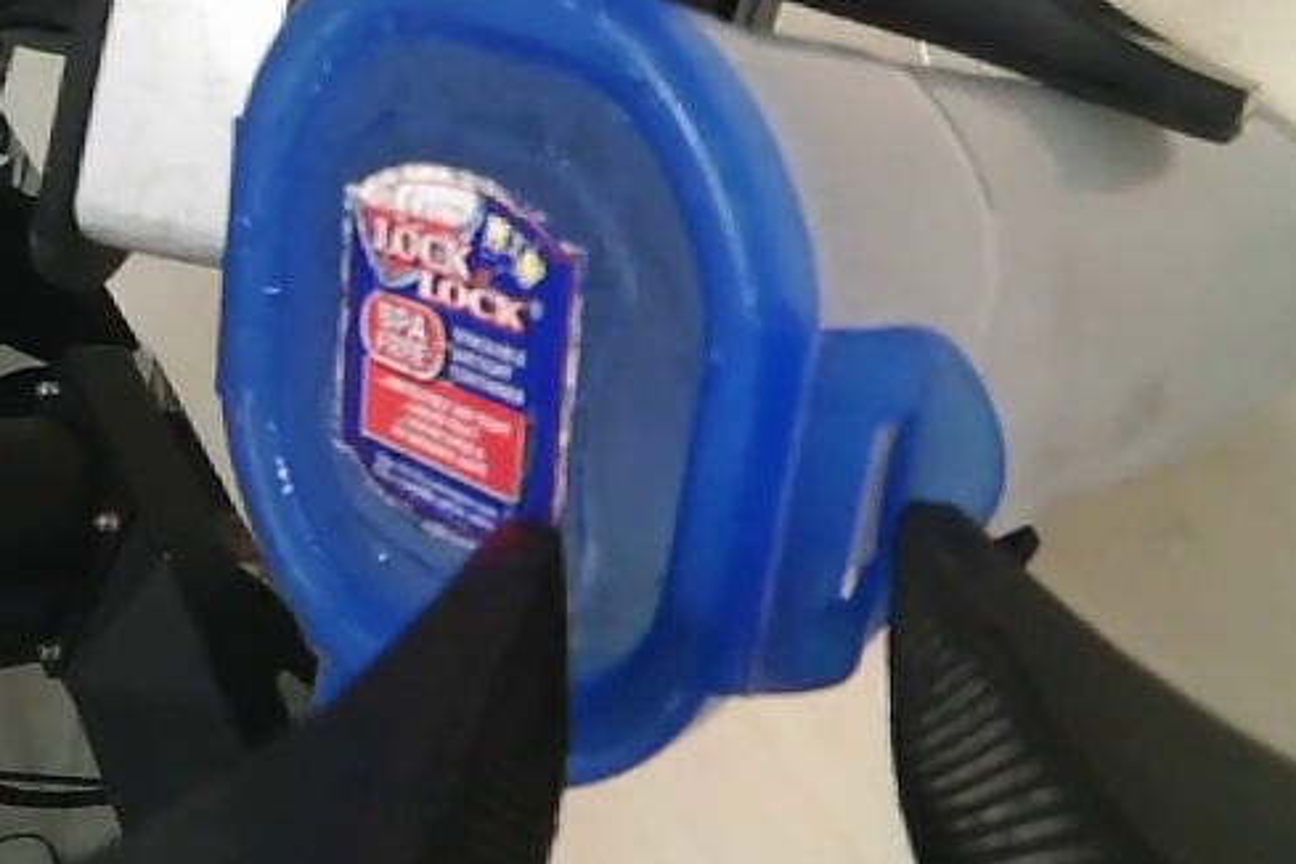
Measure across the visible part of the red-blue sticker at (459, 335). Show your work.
Physical size ~ 3.8 cm
Edges: (449, 535), (468, 172)
Apparent size = sqrt((468 - 449)**2 + (535 - 172)**2) = 363 px
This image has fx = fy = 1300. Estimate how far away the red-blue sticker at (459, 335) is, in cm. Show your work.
Distance = focal length * physical size / apparent size = 1300 * 3.8 / 363 = 13.6 cm
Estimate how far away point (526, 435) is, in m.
0.125
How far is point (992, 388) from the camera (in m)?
0.133
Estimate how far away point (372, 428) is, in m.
0.142
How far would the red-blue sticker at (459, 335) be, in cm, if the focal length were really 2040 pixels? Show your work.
Distance = focal length * physical size / apparent size = 2040 * 3.8 / 363 = 21.4 cm
